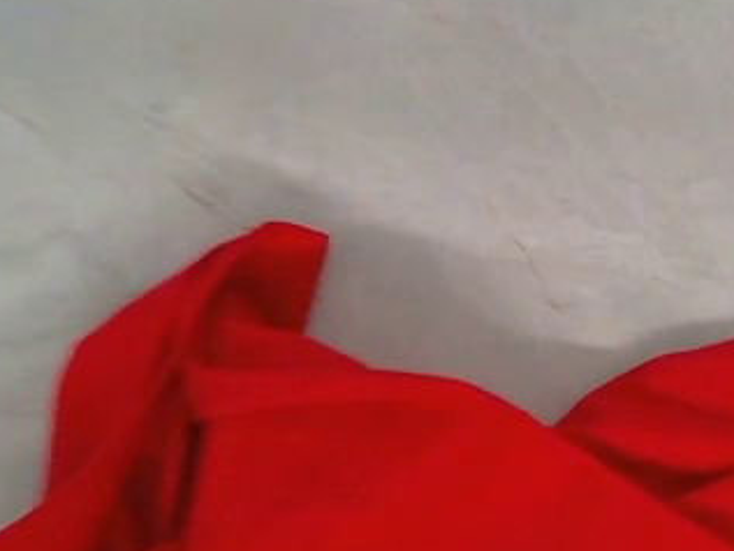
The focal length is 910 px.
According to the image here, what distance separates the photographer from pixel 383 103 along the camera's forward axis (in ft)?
0.835

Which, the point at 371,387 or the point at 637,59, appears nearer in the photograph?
the point at 371,387

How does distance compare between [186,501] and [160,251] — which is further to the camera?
[160,251]

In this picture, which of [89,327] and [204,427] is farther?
[89,327]

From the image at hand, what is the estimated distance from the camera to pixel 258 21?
26.0cm

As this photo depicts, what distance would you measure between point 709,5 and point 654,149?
1.94 inches

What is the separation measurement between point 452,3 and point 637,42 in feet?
0.180

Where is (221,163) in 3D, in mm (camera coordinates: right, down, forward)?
(-39, -30, 252)

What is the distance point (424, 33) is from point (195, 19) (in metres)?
0.064

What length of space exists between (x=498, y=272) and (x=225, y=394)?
0.080 metres

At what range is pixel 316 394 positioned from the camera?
210 millimetres

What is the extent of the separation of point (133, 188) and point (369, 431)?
0.095 m

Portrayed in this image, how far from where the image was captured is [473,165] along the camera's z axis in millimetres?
250

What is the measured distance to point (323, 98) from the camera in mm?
255

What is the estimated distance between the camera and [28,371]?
0.243 meters

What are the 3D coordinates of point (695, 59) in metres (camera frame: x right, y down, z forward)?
(0.096, -0.063, 0.255)

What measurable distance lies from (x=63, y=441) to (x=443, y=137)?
12.3 cm

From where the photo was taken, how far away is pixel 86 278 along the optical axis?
247 mm

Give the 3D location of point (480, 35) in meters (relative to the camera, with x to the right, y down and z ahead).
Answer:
(0.033, -0.069, 0.258)

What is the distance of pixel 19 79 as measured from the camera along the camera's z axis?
0.848ft

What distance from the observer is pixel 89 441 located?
0.220 m
